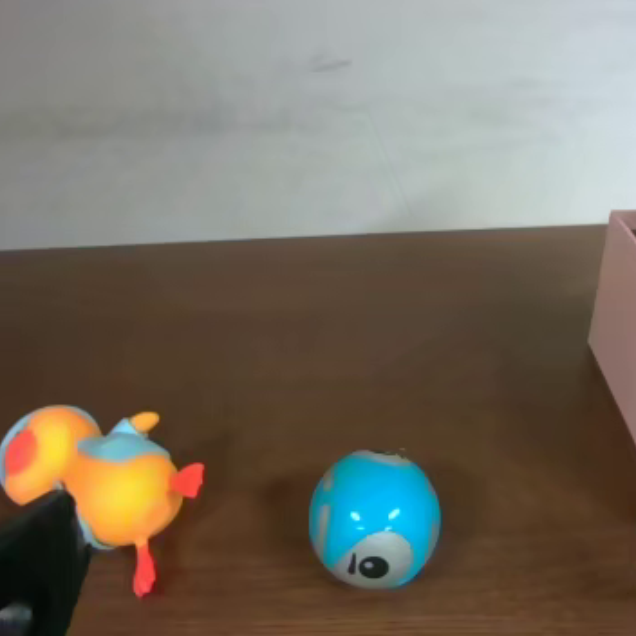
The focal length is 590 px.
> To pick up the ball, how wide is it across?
Just about 56 millimeters.
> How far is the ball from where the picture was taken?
244 millimeters or so.
